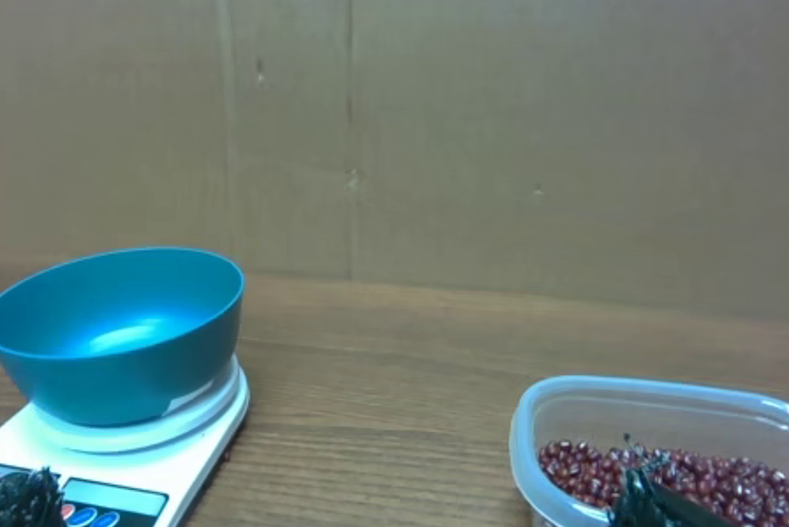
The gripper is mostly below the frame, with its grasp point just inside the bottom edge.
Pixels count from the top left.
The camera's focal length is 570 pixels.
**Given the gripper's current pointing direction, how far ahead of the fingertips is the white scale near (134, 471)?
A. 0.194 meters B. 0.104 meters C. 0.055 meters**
A. 0.194 meters

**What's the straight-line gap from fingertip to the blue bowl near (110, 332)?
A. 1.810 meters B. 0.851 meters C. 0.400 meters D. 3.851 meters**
C. 0.400 meters

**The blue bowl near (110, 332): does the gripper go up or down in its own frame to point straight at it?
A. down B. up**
A. down

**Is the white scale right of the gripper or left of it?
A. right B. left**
B. left

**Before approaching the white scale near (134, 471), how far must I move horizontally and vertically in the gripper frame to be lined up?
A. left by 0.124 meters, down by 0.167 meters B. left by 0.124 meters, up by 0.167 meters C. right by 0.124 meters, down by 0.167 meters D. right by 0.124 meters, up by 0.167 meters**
A. left by 0.124 meters, down by 0.167 meters

